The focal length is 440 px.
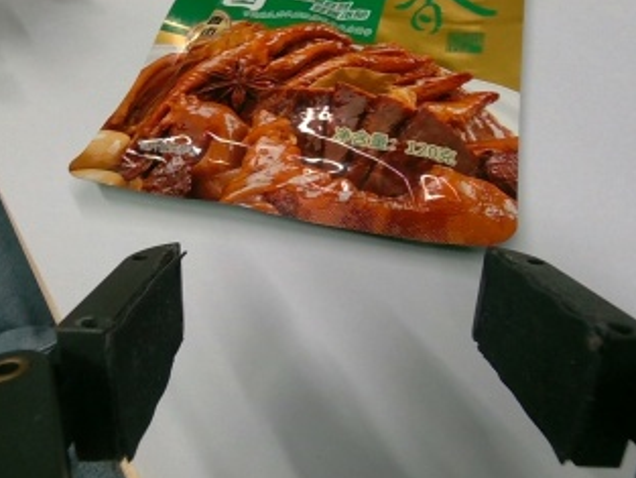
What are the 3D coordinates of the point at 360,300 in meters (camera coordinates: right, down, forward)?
(0.013, 0.019, 0.139)

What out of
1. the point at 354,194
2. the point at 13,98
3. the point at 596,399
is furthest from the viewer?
the point at 13,98

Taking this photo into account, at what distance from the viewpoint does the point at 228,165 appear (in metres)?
0.160

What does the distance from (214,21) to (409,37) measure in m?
0.090

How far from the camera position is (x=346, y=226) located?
0.479 feet

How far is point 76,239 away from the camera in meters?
0.167

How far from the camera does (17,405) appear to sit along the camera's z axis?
0.053m

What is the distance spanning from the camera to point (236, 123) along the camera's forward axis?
168mm

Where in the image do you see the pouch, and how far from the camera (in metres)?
[324,125], 0.164 metres

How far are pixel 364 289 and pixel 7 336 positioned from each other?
11.85 inches

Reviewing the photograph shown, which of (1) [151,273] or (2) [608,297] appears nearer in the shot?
(1) [151,273]

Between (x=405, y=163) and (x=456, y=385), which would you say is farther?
(x=405, y=163)

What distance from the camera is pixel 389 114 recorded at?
16.6cm

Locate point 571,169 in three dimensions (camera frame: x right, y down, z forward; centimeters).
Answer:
(8.5, -2.3, 15.4)

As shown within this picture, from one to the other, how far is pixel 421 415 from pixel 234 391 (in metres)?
0.053

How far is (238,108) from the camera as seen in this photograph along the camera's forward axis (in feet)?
0.562

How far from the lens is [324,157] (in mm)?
157

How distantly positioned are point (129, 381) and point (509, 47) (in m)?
0.190
